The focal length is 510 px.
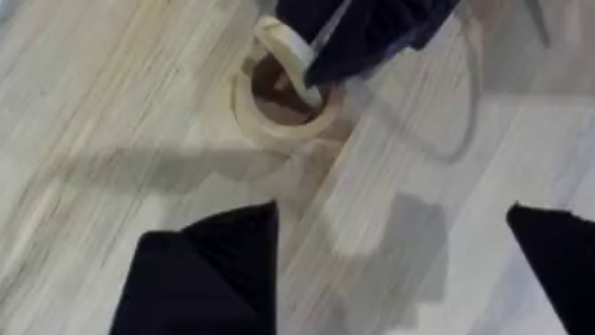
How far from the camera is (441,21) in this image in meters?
0.222

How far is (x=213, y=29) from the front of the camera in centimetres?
32.9

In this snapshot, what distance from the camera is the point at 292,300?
12.77 inches

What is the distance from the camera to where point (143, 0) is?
1.063 ft

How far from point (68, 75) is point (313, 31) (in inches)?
6.70

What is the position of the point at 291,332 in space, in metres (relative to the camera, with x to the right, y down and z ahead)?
(-0.004, 0.106, 0.323)

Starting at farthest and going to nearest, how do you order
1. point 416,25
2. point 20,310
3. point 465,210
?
point 465,210, point 20,310, point 416,25

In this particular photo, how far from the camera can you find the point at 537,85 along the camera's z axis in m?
0.359

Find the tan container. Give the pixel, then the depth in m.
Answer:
(284, 102), 0.304 m

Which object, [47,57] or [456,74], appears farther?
[456,74]

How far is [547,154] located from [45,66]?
0.337 metres

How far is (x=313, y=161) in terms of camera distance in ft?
1.091

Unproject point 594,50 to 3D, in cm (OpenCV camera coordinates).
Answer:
(21.0, -8.2, 36.7)

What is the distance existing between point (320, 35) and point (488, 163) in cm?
17.4

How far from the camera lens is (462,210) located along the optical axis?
0.345m

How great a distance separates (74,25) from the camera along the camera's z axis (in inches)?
12.47

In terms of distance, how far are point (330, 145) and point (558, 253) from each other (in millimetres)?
197

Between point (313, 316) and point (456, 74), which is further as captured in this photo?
point (456, 74)
